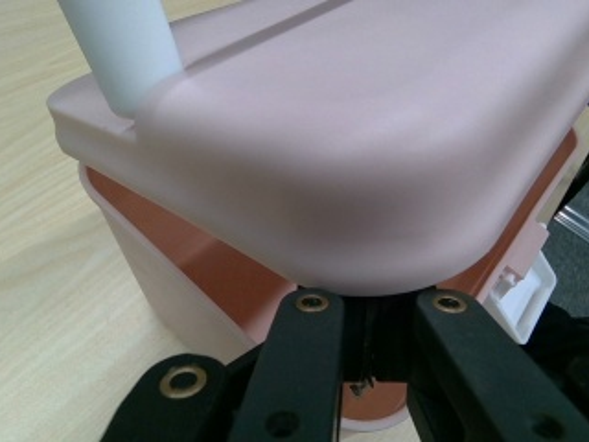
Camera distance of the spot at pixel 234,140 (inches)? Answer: The spot at pixel 234,140 sits about 3.1 inches away.
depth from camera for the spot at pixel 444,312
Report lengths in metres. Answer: Maybe 0.070 metres.
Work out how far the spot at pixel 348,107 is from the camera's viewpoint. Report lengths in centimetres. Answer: Looks like 7.7 centimetres.
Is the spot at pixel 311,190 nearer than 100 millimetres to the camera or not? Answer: yes
